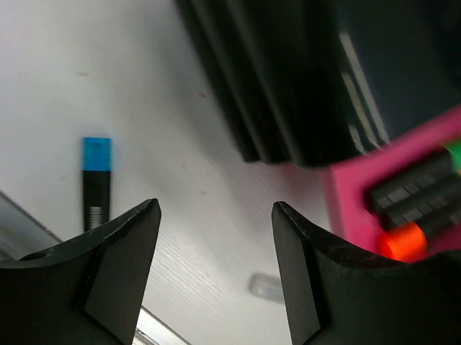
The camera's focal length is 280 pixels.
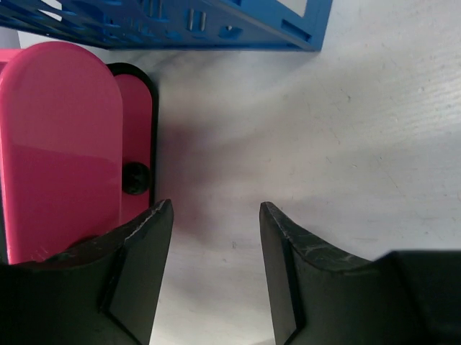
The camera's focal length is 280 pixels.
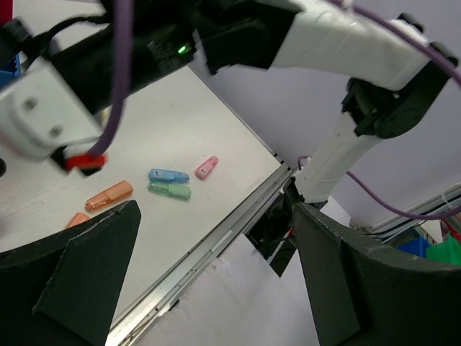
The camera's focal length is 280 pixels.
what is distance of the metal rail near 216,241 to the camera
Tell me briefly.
It's about 55.2 centimetres away.

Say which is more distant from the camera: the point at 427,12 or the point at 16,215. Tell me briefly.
The point at 427,12 is the more distant one.

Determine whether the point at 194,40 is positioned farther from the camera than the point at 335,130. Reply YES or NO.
NO.

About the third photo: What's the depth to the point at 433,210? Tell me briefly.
71.3 centimetres from the camera.

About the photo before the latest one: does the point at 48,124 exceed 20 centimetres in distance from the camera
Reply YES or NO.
NO.

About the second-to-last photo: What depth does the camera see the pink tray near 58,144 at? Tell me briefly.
Its depth is about 11.1 centimetres.

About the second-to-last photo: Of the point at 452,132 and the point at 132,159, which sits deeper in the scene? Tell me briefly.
I think the point at 132,159.

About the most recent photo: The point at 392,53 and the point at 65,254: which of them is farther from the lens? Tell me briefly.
I think the point at 392,53.

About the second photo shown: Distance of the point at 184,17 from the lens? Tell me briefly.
Roughly 14.3 centimetres from the viewpoint.

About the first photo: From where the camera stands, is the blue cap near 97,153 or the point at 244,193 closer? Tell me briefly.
The blue cap near 97,153, it seems.

